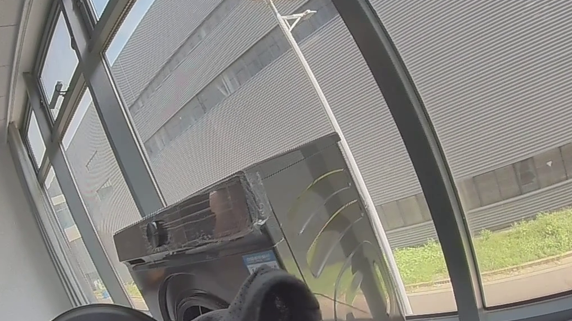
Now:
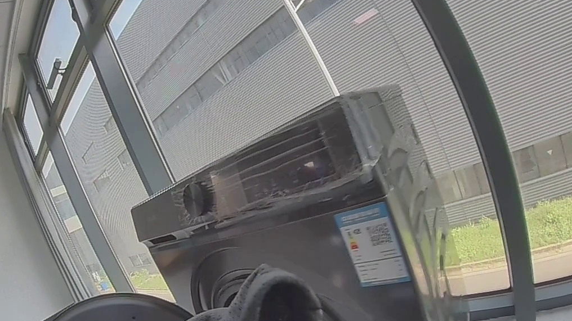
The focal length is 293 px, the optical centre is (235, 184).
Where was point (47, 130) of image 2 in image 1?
[49, 145]
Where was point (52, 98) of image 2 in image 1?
[54, 115]
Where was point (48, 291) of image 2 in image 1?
[48, 297]
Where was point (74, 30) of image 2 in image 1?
[72, 57]
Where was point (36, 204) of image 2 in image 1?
[38, 214]
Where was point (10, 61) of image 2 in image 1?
[15, 79]
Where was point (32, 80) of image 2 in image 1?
[35, 98]
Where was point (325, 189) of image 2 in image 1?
[232, 238]
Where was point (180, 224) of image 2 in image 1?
[146, 251]
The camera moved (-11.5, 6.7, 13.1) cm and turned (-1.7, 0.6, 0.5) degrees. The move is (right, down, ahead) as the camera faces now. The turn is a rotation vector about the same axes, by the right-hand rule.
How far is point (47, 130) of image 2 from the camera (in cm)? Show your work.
In image 1: (49, 145)
Lens distortion: too large to triangulate
Depth by eye ≈ 262.8 cm
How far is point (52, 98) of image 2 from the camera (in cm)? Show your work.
In image 1: (54, 115)
Lens distortion: too large to triangulate
Depth by eye ≈ 246.2 cm
